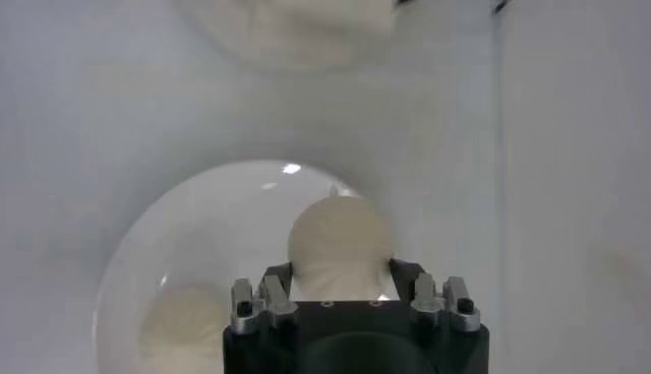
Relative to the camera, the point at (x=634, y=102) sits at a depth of 13 inches.
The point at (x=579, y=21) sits 15 inches from the camera.
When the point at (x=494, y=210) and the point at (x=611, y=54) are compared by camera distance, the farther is the point at (x=494, y=210).
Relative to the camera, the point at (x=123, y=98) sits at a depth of 13 inches.
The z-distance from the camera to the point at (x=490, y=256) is 19 inches.
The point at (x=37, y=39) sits 12 inches from the camera.
